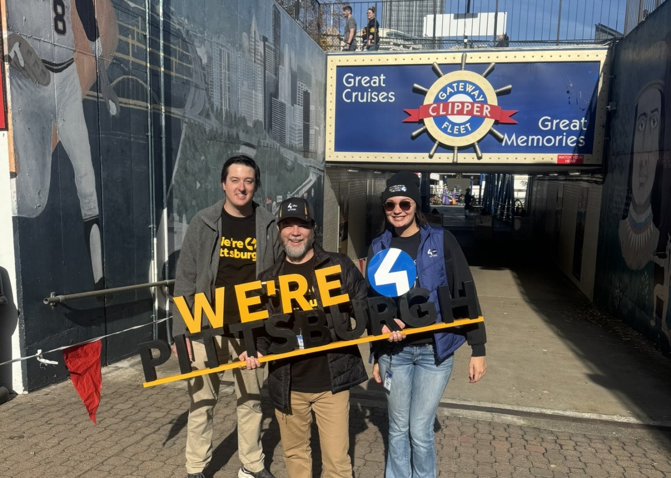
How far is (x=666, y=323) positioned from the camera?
6.62 m

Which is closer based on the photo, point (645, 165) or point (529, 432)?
point (529, 432)

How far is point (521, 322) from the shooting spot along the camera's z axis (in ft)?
27.8

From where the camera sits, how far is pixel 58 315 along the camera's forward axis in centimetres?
488

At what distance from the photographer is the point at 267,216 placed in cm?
346

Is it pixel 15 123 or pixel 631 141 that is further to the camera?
pixel 631 141

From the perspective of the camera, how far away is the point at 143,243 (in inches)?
233

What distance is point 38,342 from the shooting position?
470 centimetres

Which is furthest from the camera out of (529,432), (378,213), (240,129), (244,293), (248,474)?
(378,213)

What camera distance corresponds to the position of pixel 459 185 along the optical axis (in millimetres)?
50000

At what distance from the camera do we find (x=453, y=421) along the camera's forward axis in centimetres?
449

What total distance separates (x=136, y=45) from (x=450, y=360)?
471 centimetres

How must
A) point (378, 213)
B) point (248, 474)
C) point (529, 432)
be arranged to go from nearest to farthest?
point (248, 474), point (529, 432), point (378, 213)

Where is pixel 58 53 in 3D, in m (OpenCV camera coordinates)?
(-2.48, -1.66, 4.72)

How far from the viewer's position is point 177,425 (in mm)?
4266

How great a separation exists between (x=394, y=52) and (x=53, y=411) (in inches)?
350

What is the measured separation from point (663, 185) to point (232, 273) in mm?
6300

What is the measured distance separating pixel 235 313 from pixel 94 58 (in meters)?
3.34

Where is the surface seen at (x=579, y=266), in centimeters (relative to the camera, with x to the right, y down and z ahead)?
(547, 62, 1184)

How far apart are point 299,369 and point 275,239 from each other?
90 centimetres

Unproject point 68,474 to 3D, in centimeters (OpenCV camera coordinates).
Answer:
(-175, 155, 347)

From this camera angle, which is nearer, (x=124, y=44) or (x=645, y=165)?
(x=124, y=44)

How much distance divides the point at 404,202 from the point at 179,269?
1.49 m
